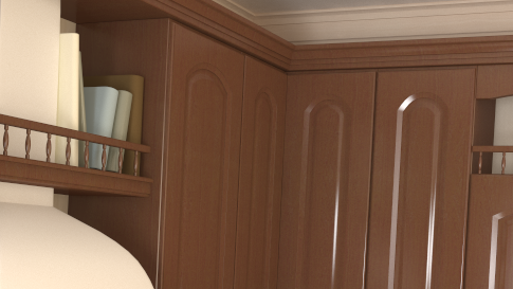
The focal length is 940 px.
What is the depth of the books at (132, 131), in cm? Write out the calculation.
Edge pixels: (126, 74), (125, 174)
True span ≈ 25.6 cm
Span in the image = sqrt((126 - 125)^2 + (174 - 74)^2) = 100 px
Distance from the camera = focal length * true span / span in the image = 940 * 25.6 / 100 = 240.6 cm
